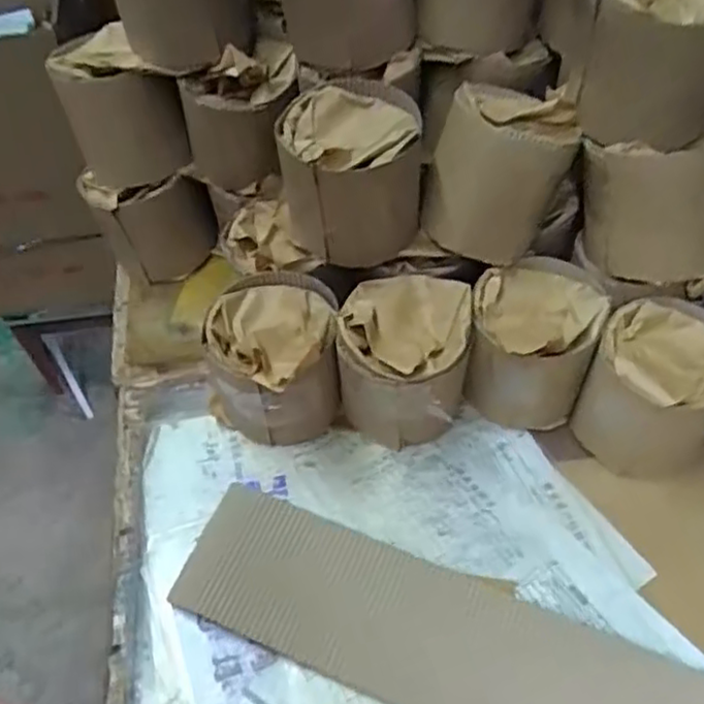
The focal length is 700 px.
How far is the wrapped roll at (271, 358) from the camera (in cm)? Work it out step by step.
Edge pixels: (271, 272), (271, 445)
Actual size ≈ 13.3 cm
Apparent size = 445 - 272 = 173 px
Distance from the camera = focal length × actual size / apparent size = 700 × 13.3 / 173 = 53.8 cm
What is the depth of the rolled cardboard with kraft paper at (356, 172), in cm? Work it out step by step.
Edge pixels: (348, 77), (348, 268)
Actual size ≈ 14.4 cm
Apparent size = 268 - 77 = 191 px
Distance from the camera = focal length × actual size / apparent size = 700 × 14.4 / 191 = 52.8 cm
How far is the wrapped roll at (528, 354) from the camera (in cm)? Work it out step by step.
Edge pixels: (537, 256), (537, 431)
Actual size ≈ 13.5 cm
Apparent size = 431 - 256 = 175 px
Distance from the camera = focal length × actual size / apparent size = 700 × 13.5 / 175 = 54.0 cm
